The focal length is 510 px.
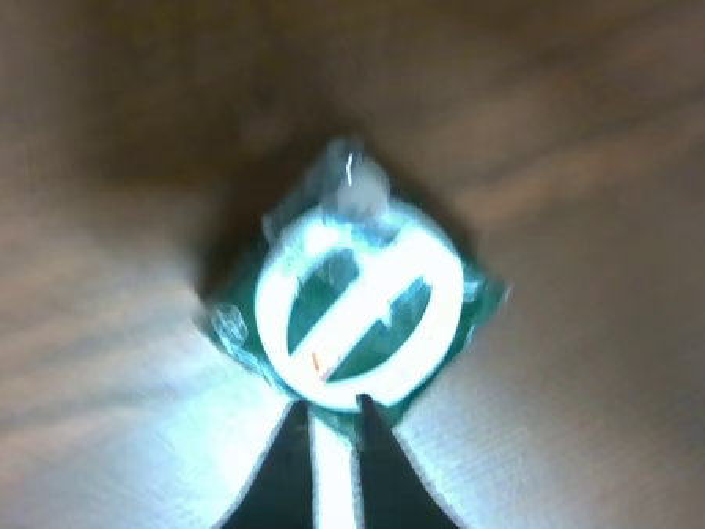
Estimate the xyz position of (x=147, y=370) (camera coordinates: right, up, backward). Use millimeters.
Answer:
(-61, -32, -149)

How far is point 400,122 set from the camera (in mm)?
153

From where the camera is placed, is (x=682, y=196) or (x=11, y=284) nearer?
(x=11, y=284)

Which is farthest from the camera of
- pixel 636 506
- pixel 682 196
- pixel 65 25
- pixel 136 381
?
pixel 636 506

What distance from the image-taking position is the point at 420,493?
6.3 cm

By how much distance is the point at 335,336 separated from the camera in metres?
0.129

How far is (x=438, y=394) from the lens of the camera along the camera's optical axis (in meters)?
0.173

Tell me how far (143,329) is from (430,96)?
10.9 cm

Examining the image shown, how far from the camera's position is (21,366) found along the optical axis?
140 mm

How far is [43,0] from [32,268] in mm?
71

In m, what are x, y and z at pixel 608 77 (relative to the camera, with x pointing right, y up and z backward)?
(0.081, 0.060, -0.166)

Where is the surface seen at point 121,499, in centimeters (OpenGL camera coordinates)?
(-7.2, -7.3, -15.5)

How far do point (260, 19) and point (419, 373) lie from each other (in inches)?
4.19

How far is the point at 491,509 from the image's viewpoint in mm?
187

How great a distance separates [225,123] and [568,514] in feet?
0.604

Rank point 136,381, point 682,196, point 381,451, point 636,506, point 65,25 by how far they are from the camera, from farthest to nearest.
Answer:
1. point 636,506
2. point 682,196
3. point 136,381
4. point 65,25
5. point 381,451

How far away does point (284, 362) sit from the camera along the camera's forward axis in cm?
12.9

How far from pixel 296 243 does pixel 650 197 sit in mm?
127

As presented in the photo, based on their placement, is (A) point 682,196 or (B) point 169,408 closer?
(B) point 169,408

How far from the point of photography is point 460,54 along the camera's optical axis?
0.154 m

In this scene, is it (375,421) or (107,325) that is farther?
(107,325)

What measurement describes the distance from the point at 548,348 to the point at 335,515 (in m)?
0.092

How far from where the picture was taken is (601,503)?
19.8cm
